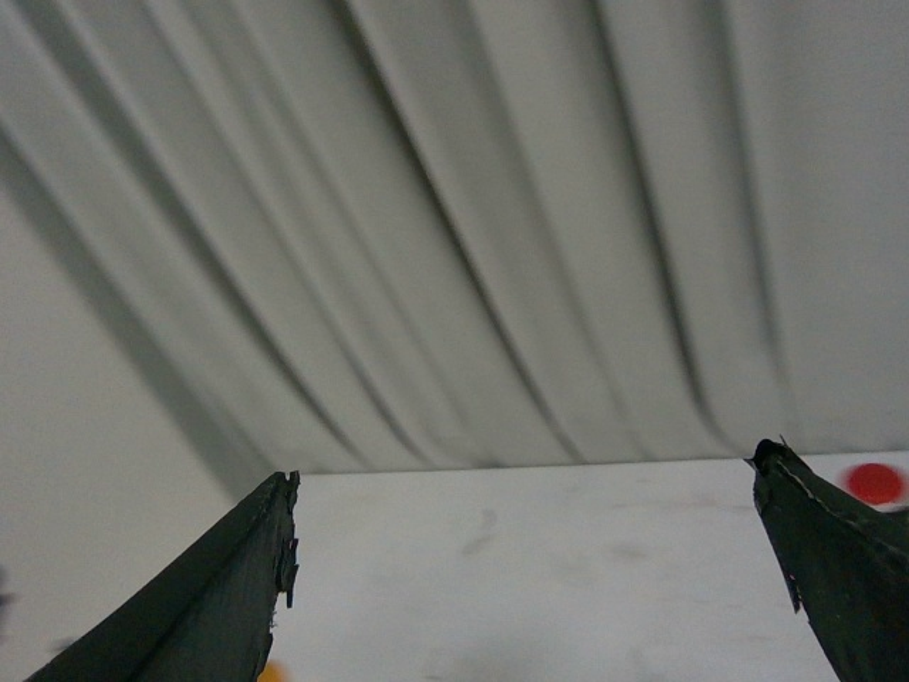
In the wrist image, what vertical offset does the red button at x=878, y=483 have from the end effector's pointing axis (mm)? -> Moving 200 mm down aligns it.
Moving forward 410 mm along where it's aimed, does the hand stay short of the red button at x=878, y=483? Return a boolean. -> False
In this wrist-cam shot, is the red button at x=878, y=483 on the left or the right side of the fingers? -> It's right for the red button at x=878, y=483.
